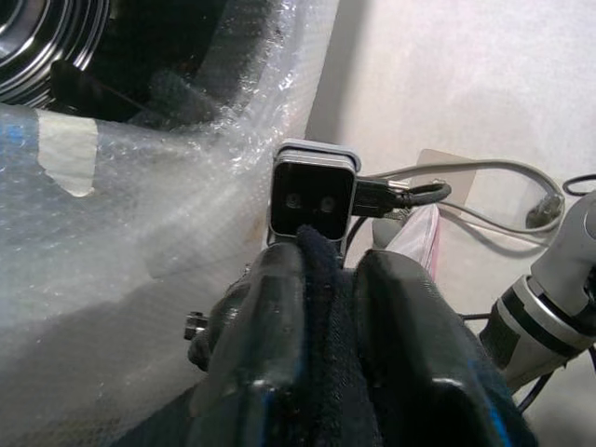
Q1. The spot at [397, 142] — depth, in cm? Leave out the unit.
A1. 58.9

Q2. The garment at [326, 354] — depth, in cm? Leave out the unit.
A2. 7.3

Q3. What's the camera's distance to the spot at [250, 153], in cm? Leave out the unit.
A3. 36.6

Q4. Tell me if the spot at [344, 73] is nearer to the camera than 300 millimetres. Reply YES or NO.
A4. NO

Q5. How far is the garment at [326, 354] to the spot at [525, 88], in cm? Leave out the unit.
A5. 58.4

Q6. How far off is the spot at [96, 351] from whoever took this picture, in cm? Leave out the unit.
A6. 27.7

